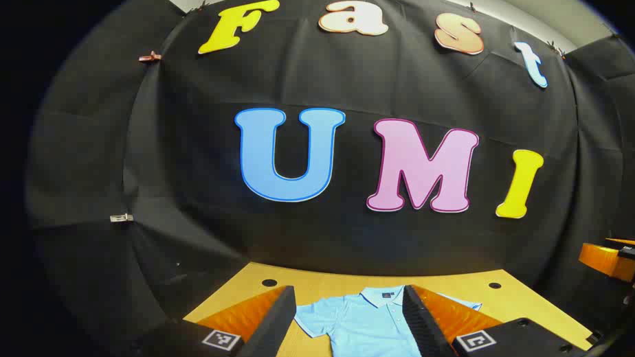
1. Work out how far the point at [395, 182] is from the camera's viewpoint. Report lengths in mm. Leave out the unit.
617
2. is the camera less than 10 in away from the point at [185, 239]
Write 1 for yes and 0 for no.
0
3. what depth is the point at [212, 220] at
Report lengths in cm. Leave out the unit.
72.6
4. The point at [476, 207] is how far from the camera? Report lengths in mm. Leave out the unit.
591
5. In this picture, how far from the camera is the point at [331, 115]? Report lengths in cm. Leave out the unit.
61.5
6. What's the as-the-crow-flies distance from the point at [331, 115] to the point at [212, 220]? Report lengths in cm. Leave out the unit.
57.0
